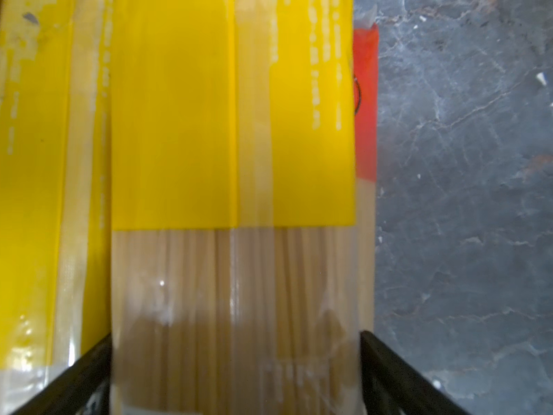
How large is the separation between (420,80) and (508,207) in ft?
0.290

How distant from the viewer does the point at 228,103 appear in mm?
72

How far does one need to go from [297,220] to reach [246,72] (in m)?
0.047

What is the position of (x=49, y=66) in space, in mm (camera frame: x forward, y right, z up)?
(78, -88, 51)

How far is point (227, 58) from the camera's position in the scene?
7.3 centimetres

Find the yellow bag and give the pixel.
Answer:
(233, 288)

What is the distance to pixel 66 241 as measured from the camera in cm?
7.5

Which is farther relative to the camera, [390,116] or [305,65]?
[390,116]

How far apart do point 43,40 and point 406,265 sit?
196 mm

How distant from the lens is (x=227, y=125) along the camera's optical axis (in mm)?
71

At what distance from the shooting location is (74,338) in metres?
0.073

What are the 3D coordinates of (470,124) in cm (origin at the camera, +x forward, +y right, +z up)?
(15.8, 11.4, 4.6)

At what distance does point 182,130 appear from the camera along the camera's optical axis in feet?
0.228

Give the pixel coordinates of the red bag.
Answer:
(365,101)

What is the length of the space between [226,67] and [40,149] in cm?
7.5

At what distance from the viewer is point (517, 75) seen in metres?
0.169

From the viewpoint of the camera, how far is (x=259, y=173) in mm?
71

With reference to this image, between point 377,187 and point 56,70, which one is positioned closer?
point 56,70
